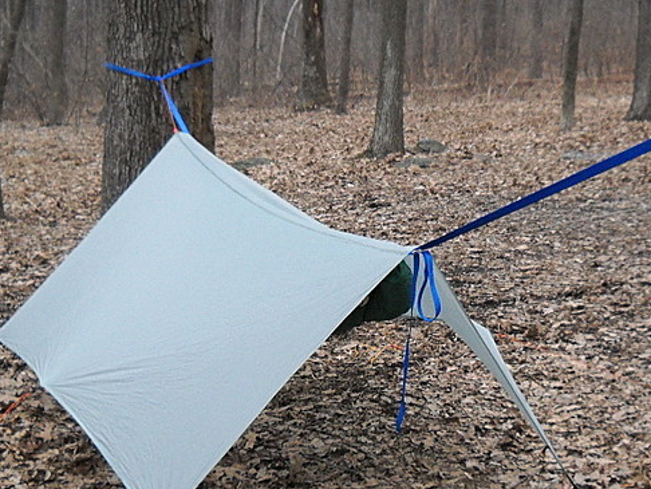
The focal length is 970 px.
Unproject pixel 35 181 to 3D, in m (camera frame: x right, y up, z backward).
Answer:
(-3.71, 0.80, -12.68)

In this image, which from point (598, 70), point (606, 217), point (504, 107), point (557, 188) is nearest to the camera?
point (557, 188)

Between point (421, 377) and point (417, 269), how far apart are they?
5.78ft

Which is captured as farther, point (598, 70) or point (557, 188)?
point (598, 70)

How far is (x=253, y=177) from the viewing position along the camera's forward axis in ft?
38.9

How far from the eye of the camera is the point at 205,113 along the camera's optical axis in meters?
6.55

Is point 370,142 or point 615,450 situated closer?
point 615,450

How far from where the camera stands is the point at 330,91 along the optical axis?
67.3 feet

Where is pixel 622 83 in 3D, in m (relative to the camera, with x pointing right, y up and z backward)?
(6.03, 3.26, -19.59)

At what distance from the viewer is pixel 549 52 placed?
71.4 feet

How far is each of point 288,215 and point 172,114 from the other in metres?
1.70

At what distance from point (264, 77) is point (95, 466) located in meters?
17.0

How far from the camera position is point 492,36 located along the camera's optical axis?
20.0 m

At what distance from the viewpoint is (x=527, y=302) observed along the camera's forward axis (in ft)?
23.4

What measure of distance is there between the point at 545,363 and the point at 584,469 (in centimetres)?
134

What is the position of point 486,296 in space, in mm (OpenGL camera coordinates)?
(1222, -395, -7287)

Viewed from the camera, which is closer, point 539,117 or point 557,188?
point 557,188

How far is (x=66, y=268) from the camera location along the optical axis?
5648 millimetres

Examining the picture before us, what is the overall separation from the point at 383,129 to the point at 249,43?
12.8m

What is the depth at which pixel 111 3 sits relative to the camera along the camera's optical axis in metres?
6.46

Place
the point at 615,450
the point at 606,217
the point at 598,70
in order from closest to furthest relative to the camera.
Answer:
the point at 615,450
the point at 606,217
the point at 598,70

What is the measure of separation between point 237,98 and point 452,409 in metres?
15.7

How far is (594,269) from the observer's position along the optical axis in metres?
7.72
